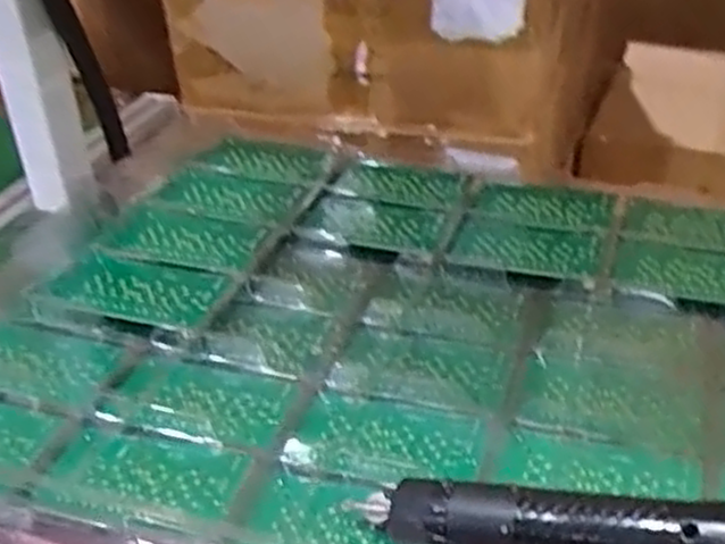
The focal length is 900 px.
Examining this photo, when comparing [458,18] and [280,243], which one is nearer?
[280,243]

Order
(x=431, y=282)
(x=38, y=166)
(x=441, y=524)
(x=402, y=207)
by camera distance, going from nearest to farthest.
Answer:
(x=441, y=524) → (x=431, y=282) → (x=402, y=207) → (x=38, y=166)

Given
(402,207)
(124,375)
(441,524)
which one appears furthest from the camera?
(402,207)

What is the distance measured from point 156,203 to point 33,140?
0.574 feet

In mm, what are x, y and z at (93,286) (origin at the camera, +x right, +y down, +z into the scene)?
(-183, 11, 623)

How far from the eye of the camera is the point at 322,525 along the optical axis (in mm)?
446

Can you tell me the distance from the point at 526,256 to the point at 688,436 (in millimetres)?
193

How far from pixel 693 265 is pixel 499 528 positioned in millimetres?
314

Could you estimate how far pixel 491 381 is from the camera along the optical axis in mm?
548

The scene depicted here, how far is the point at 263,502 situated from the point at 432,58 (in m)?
0.85

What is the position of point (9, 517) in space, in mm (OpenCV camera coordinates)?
(-178, 124, 454)

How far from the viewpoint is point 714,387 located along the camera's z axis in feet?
1.74

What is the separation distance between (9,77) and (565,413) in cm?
54.5

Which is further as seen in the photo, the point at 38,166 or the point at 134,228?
the point at 38,166

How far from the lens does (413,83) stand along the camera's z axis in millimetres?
1242

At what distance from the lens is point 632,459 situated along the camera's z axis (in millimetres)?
480

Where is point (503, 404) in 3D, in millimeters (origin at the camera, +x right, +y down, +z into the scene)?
(84, 79, 526)

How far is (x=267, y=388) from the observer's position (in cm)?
54.2

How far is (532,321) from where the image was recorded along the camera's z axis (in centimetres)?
58.9

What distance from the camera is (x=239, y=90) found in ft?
4.25

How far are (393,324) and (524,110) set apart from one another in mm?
708

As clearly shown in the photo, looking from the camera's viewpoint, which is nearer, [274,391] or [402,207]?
[274,391]

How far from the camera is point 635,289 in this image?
610 mm
